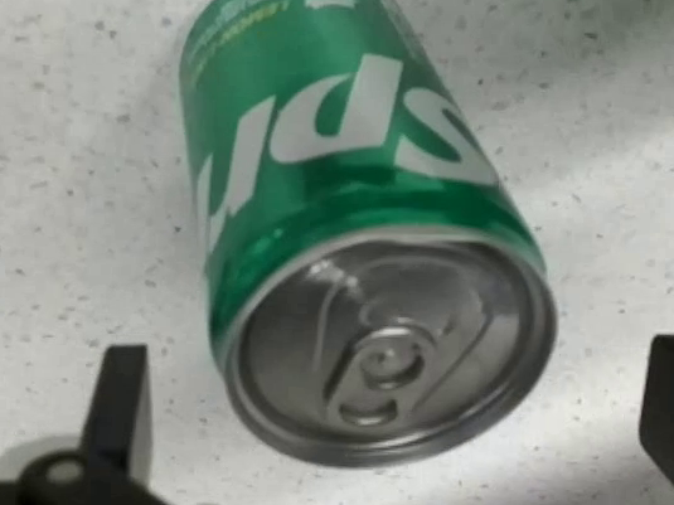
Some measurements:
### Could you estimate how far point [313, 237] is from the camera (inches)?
5.3in.

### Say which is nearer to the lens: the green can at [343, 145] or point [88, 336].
The green can at [343, 145].

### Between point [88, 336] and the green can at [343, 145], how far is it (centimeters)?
15.0cm.

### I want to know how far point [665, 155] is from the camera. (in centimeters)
26.8cm.

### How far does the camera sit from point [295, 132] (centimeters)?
15.4cm.

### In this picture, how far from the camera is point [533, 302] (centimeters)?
14.8cm.

